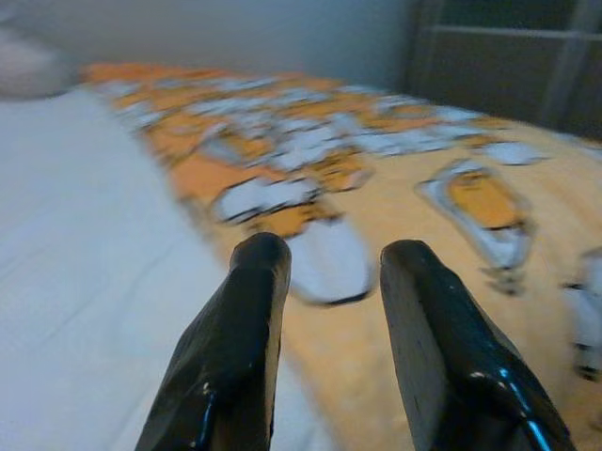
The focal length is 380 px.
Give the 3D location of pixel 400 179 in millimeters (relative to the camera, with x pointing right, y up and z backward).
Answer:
(138, 68, -564)

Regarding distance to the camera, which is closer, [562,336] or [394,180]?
[562,336]

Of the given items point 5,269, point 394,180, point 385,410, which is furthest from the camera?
point 394,180

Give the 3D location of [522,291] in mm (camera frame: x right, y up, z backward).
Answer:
(213, -64, -378)

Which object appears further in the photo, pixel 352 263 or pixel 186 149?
pixel 186 149

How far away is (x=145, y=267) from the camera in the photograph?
39.0 cm

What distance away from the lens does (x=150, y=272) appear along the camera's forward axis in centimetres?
38.3

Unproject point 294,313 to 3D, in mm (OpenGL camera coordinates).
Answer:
(-10, -78, -346)

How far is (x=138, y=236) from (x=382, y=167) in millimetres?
369

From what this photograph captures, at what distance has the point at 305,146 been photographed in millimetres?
689

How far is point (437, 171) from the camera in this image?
1.964 feet

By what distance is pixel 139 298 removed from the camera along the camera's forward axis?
0.351 m

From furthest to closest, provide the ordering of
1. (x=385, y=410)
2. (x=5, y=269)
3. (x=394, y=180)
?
(x=394, y=180) → (x=5, y=269) → (x=385, y=410)

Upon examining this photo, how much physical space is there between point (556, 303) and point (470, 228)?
0.374ft

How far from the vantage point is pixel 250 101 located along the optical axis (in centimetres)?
101.0

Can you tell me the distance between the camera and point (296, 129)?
31.38 inches

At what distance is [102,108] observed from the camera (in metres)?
0.892

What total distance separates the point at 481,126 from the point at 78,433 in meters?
0.935

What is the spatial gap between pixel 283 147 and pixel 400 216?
28.5 cm

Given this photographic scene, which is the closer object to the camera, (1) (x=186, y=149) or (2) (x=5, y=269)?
(2) (x=5, y=269)

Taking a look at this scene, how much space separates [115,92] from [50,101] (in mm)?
151

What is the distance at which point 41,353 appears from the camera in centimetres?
29.3
